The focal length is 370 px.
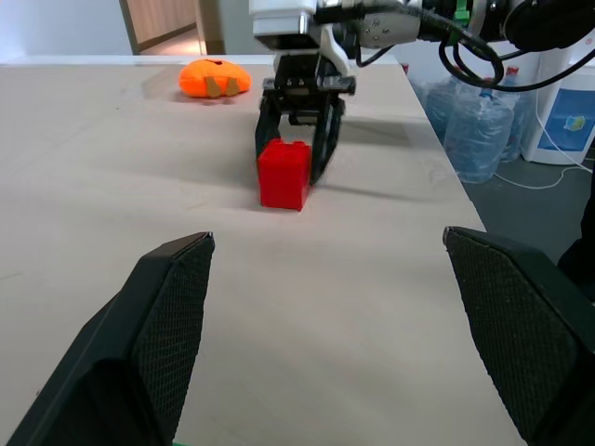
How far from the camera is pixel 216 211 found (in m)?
0.27

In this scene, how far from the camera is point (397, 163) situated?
0.33m

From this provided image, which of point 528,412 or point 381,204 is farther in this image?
point 381,204

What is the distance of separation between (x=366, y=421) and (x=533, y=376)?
9.1 centimetres

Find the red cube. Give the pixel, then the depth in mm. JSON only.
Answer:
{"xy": [284, 173], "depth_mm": 245}

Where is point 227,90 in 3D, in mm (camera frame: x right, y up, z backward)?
(-94, 175, -481)

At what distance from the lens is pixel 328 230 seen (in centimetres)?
24.6

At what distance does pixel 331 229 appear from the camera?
247 mm

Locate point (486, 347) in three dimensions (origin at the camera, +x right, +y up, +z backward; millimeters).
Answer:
(42, -28, -81)

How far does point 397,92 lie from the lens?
20.15 inches

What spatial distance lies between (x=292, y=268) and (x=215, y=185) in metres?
0.12

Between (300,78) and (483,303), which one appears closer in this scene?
(483,303)

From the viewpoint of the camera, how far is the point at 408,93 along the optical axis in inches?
20.13

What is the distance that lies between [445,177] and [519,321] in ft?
0.84

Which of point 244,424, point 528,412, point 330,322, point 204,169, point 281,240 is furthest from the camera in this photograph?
point 204,169

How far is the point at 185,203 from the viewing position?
0.913ft

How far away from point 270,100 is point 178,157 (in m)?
0.10

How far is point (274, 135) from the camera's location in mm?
310
